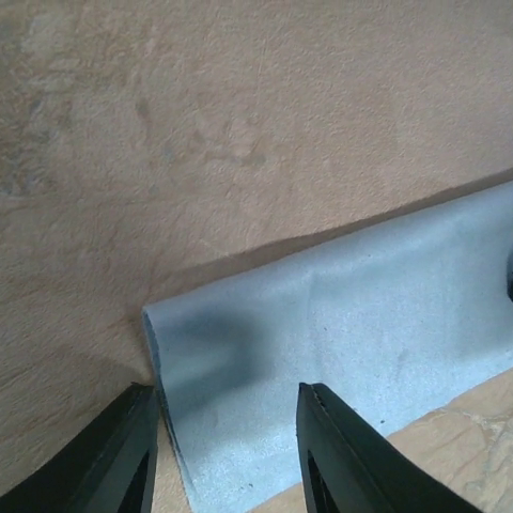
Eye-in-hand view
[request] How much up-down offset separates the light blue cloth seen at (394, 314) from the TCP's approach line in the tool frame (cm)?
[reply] You need 0.4 cm up.
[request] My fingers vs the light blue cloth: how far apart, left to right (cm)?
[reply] My estimate is 4.9 cm right.
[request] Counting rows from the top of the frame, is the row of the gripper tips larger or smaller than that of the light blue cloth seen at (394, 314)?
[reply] The row number is larger for the gripper tips.
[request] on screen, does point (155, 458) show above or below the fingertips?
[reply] Point (155, 458) appears below the fingertips in the 2D image.
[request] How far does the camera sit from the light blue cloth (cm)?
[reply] Around 12.3 cm.
